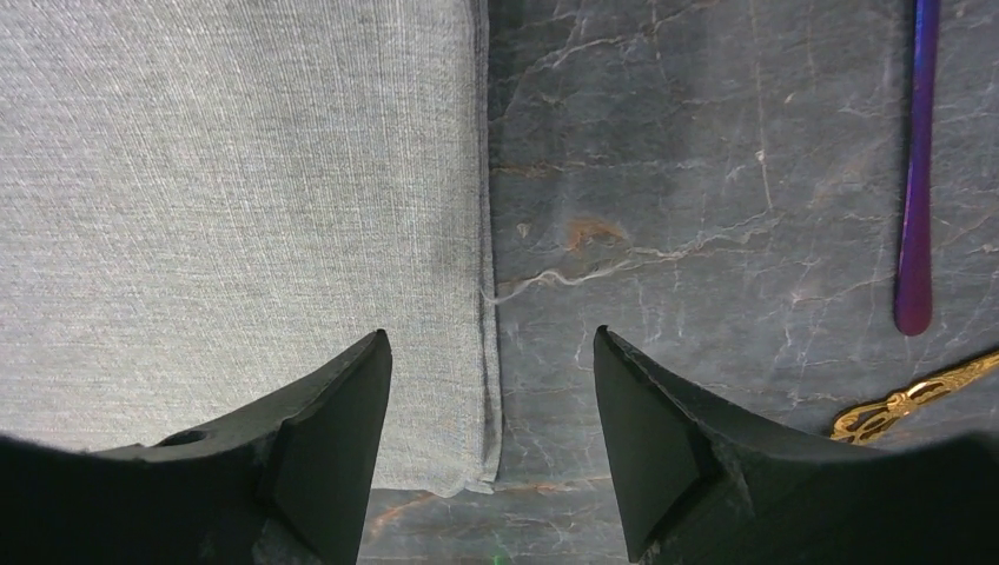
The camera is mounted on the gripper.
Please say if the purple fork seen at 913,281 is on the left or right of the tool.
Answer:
right
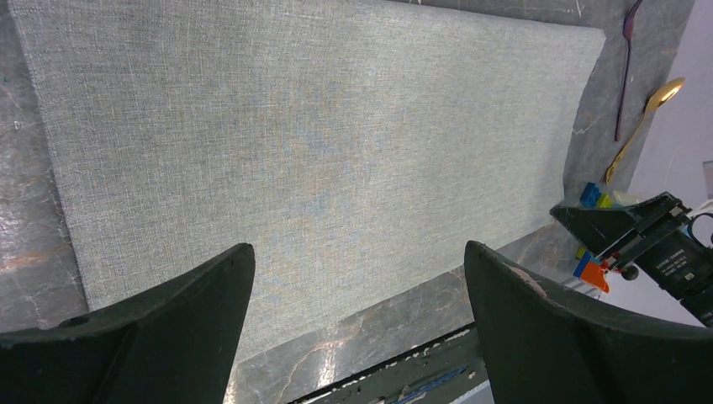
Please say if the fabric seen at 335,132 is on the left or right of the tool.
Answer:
left
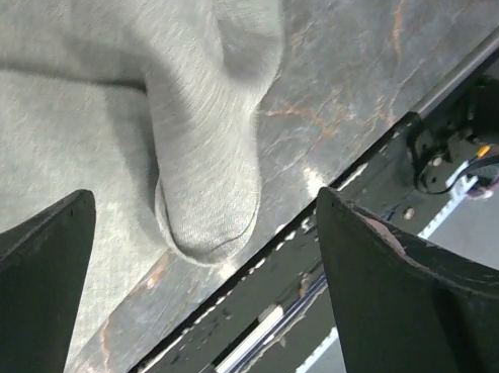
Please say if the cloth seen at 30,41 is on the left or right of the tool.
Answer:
left
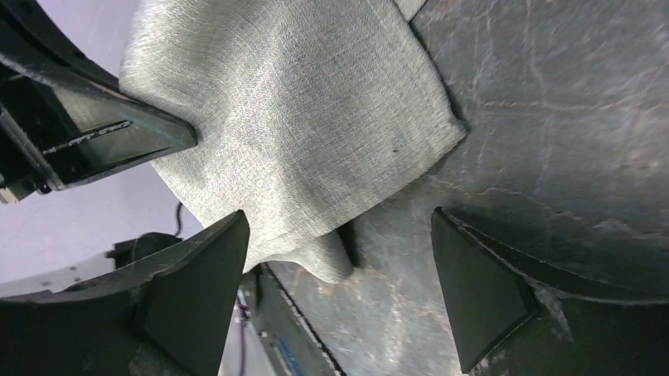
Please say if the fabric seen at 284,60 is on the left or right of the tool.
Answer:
left
